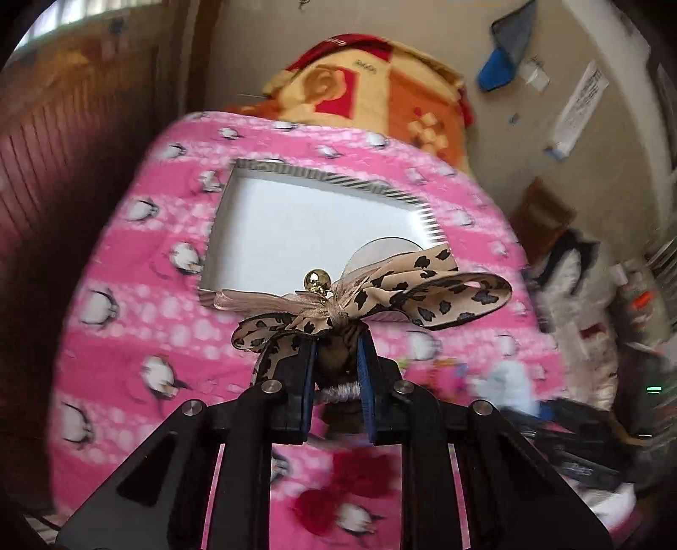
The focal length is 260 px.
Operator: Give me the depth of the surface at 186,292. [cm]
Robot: 24.8 cm.
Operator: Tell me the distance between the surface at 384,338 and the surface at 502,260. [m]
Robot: 0.380 m.
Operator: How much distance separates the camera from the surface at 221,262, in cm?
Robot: 27.9 cm.
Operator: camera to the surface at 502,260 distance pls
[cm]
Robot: 49.1 cm.
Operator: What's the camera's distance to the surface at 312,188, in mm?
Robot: 398 mm.
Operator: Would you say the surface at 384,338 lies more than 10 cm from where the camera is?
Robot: Yes.
